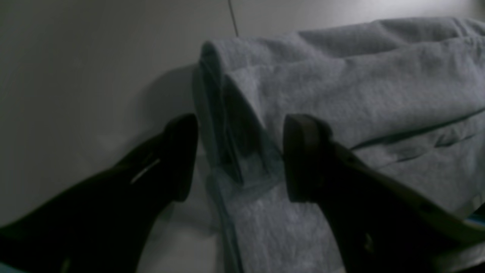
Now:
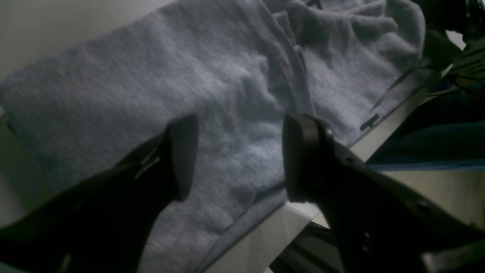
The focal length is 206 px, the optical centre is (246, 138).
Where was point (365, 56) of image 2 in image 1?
out of view
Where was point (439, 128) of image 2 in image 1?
out of view
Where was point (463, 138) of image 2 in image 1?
out of view
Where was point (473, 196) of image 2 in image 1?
out of view
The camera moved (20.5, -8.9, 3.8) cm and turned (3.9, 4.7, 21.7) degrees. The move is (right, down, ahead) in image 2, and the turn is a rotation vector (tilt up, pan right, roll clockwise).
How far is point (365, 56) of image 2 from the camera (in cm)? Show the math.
Match in image 1: out of view, so can't triangulate
Depth by eye ~ 23.9 cm
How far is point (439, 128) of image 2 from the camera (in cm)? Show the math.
Match in image 1: out of view, so can't triangulate
Depth by eye ~ 78.2 cm
